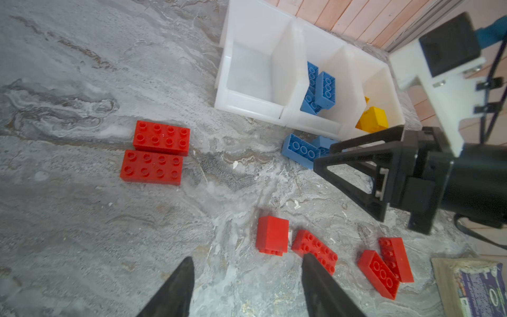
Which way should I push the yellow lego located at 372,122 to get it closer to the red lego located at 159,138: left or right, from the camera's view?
Left

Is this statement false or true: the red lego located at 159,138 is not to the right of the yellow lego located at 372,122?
True

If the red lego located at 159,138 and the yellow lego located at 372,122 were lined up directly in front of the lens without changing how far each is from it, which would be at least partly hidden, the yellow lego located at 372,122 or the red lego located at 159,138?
The yellow lego

